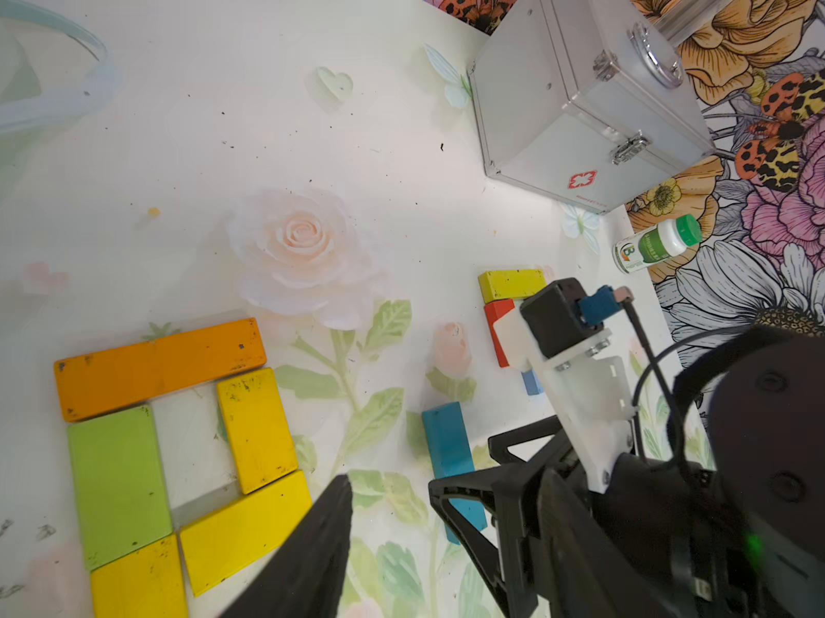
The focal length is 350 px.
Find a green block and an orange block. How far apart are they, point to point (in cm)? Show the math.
Green block: at (118, 485), depth ≈ 16.3 cm
Orange block: at (158, 366), depth ≈ 18.5 cm
Difference across the image ≈ 4.9 cm
Depth difference = 18.5 − 16.3 = 2.2 cm
Total distance = √(difference across the image² + depth difference²) = √(4.9² + 2.2²) = 5.4 cm
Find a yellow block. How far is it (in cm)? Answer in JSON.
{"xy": [257, 427], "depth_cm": 20.1}
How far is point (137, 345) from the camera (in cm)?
18.3
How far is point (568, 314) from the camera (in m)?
0.173
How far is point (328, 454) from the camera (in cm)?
23.0
